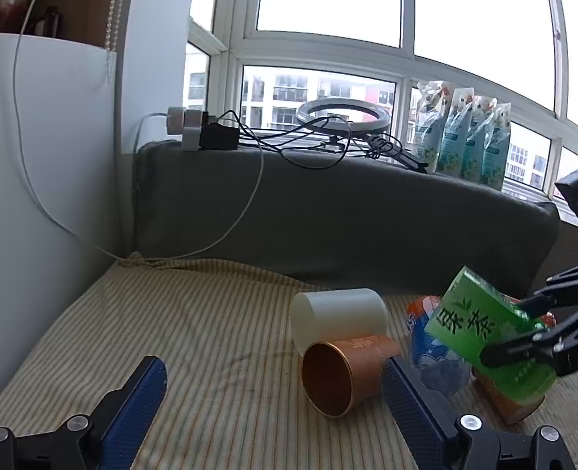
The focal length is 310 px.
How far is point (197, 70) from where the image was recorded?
992mm

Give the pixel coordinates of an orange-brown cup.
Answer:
(340, 374)

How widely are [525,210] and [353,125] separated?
1.379 ft

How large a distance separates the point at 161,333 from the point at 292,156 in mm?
321

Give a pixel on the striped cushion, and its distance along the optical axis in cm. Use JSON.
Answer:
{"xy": [205, 444], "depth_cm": 20.4}

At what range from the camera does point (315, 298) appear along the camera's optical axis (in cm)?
31.1

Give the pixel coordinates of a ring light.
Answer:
(343, 115)

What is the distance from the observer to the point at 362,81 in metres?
1.156

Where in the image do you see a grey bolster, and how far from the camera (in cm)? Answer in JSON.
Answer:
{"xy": [330, 213], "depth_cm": 49.4}

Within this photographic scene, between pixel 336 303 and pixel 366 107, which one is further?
pixel 366 107

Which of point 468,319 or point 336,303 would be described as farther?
point 336,303

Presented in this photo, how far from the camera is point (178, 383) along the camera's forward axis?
0.266 m

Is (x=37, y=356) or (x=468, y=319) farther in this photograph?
(x=37, y=356)

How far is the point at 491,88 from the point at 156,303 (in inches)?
59.14

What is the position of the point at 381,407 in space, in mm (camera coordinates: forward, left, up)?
(262, -94, -167)

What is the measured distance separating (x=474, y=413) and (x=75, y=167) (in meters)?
0.624

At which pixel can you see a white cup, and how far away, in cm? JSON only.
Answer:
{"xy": [338, 316], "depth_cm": 30.1}

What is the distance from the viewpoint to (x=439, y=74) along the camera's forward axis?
3.513ft

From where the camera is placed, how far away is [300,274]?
521mm

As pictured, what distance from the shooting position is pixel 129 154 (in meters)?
0.497

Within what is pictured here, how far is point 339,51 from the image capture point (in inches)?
42.21

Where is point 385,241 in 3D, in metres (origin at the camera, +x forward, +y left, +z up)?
(0.506, -0.164, -0.009)
